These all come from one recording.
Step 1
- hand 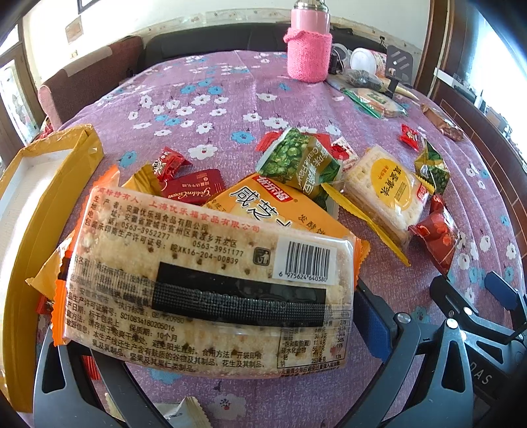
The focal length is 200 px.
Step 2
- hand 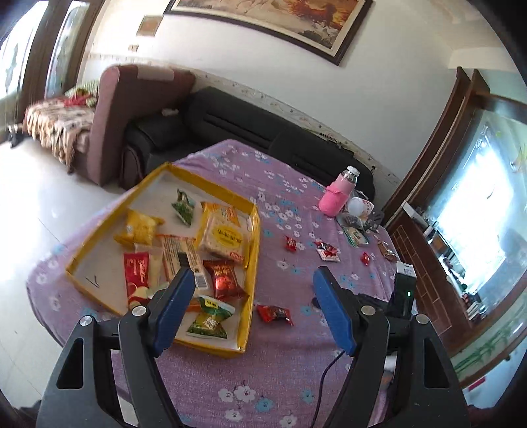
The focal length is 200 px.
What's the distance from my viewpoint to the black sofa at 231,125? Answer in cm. 154.9cm
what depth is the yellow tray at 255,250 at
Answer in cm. 34.4cm
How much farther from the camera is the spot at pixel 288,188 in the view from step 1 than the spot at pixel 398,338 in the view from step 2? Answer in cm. 6.9cm
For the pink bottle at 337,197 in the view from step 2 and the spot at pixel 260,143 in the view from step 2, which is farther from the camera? the spot at pixel 260,143 in the view from step 2
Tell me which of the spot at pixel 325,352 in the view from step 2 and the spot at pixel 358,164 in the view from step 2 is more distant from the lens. the spot at pixel 358,164 in the view from step 2
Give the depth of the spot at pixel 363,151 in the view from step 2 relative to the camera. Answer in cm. 169.1cm
